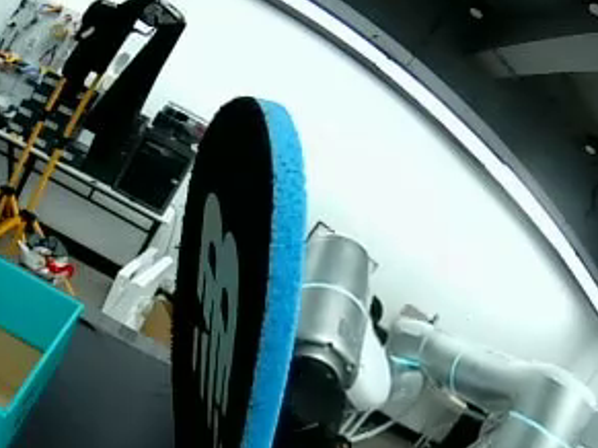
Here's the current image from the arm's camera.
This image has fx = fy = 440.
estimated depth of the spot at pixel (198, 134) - 276 centimeters
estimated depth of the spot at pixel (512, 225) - 374 centimeters
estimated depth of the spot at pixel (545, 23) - 214 centimeters
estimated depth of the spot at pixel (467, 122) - 304 centimeters
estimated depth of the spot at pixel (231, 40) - 302 centimeters
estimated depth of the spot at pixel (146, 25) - 215 centimeters
